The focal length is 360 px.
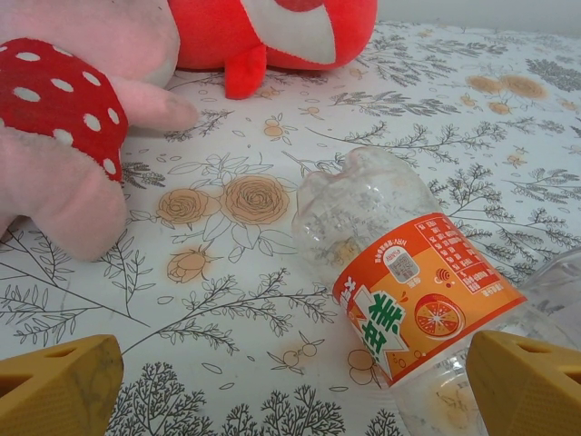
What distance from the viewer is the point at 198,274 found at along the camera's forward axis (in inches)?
6.87

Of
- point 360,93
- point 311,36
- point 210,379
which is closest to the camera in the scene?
point 210,379

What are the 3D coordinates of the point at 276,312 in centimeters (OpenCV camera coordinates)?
(-0.5, 4.4, 16.6)

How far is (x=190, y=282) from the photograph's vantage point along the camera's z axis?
0.563 ft

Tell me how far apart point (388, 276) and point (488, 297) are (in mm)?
31

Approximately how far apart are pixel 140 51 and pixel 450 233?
0.19m

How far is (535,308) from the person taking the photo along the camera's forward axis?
0.574 feet

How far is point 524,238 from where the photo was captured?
212 mm

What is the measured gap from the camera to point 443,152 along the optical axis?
25.7 centimetres

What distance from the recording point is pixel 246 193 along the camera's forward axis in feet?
0.69

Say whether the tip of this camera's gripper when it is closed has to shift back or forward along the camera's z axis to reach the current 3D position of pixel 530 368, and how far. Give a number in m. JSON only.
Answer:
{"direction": "back", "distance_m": 0.023}

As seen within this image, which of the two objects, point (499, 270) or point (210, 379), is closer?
point (210, 379)

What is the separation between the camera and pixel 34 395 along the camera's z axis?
0.07m

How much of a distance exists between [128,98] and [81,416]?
16.0 cm

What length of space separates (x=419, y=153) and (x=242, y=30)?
0.503 ft

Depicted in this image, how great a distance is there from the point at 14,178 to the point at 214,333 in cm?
10.1

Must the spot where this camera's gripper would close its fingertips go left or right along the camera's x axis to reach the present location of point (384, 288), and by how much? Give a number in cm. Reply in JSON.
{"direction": "right", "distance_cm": 3.2}

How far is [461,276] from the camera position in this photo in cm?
11.7

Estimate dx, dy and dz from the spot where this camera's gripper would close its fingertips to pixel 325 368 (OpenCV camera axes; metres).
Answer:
(0.015, 0.029, 0.059)

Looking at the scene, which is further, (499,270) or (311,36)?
(311,36)

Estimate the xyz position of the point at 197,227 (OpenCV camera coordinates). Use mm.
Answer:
(-48, 5, 192)

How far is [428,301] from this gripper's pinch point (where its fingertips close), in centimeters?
5.0

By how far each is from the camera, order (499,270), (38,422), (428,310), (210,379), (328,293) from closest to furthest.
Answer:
(38,422) → (428,310) → (210,379) → (328,293) → (499,270)

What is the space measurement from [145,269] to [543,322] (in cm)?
19.5

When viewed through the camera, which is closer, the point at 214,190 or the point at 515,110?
the point at 214,190

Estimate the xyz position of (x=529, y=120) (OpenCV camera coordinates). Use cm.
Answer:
(20.4, -8.2, 29.7)

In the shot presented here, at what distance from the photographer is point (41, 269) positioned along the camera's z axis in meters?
0.17
